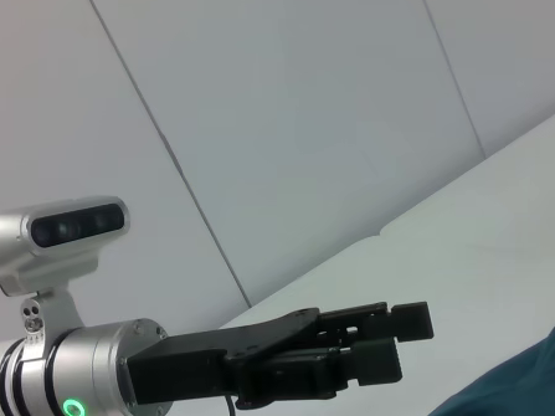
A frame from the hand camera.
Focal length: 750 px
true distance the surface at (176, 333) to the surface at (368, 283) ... 24.2 cm
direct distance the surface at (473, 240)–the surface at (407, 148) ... 24.9 cm
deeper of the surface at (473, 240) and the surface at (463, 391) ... The surface at (473, 240)
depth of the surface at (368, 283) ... 77.7 cm
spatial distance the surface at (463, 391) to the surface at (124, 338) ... 22.4 cm
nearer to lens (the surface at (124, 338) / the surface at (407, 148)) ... The surface at (124, 338)
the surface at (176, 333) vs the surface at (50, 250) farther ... The surface at (176, 333)
